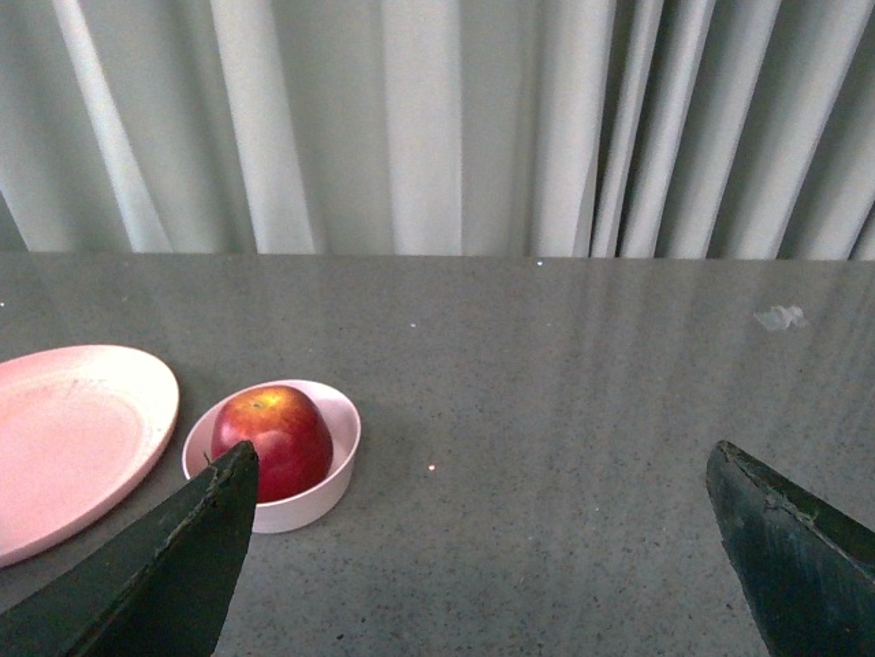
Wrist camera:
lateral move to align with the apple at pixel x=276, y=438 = Left: 11.1 centimeters
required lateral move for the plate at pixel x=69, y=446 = Left
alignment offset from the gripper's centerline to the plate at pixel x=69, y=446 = Left: 29.9 centimeters, then down: 21.9 centimeters
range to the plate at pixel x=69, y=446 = 42.5 centimeters
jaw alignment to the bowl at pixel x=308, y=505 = Left: 9.1 centimeters, then down: 19.8 centimeters
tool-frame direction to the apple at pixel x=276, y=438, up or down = Down
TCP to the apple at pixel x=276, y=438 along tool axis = 18.9 centimeters
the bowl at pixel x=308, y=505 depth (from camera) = 34.6 centimeters
